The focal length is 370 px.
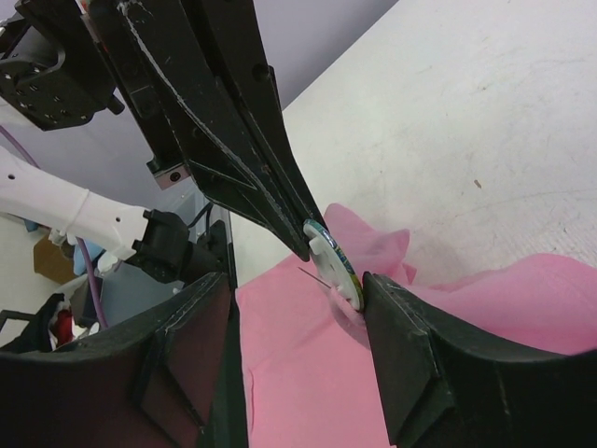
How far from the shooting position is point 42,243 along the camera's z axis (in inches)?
100.45

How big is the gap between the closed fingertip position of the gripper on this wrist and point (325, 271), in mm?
16

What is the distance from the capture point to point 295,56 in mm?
668

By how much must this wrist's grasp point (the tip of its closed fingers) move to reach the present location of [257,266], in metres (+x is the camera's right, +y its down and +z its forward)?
(-0.054, 0.046, 0.393)

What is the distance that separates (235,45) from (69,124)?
0.184m

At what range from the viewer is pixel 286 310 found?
459 millimetres

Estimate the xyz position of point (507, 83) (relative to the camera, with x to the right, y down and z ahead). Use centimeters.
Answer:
(22.5, -14.8, 38.7)

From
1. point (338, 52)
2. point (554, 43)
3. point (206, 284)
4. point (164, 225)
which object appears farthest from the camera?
point (338, 52)

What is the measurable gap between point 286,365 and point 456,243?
0.230 meters

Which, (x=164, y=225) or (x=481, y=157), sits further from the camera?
(x=164, y=225)

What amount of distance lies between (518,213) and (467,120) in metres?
0.131

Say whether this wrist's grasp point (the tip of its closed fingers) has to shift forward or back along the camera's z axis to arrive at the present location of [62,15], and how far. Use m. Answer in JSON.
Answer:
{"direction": "forward", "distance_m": 0.068}

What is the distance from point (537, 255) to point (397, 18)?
0.451 m

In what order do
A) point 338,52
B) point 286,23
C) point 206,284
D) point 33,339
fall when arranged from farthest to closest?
point 33,339 > point 338,52 > point 286,23 > point 206,284

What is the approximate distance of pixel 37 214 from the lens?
1.403ft

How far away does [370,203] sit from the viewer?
445 millimetres

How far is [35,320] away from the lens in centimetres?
113.3

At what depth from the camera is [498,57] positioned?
0.411 meters

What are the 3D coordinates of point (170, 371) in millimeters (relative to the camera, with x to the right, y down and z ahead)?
(-30, 35, 86)

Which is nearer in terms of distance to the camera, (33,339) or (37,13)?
(37,13)

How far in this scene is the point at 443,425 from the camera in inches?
2.82

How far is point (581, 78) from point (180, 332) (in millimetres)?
415

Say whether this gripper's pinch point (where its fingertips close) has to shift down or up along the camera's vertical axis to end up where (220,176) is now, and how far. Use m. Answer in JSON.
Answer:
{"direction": "up", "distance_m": 0.041}

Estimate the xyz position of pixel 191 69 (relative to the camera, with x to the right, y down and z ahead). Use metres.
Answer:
(-0.042, -0.061, 0.146)

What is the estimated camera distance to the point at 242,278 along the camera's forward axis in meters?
0.555

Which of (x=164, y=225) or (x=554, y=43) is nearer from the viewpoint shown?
(x=554, y=43)

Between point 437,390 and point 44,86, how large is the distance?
0.278 m
